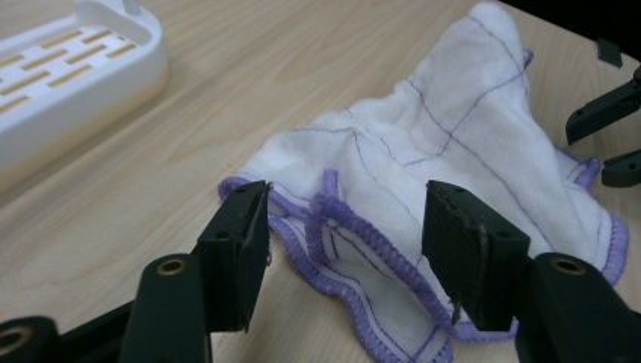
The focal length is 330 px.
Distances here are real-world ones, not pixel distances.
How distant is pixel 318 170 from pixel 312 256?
1.70 inches

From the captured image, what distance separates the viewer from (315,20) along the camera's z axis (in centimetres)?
25.5

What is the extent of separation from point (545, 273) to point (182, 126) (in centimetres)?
16.3

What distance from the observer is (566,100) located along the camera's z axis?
255mm

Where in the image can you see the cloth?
(424, 188)

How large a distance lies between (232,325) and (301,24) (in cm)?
23.2

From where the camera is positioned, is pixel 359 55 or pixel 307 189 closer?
pixel 307 189

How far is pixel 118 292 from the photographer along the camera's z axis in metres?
0.119

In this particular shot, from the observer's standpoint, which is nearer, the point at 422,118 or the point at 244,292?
the point at 244,292

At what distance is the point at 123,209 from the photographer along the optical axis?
0.137 metres

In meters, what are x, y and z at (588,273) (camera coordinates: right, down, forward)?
(0.051, 0.017, 0.062)

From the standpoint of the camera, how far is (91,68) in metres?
0.165

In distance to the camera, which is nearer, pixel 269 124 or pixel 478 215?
pixel 478 215

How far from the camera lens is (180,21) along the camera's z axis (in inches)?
8.73

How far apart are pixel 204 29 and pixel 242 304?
0.209 m

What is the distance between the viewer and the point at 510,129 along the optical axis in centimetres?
15.7

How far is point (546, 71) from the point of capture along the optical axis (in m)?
0.277

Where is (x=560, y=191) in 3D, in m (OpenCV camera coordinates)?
(0.103, 0.004, 0.140)
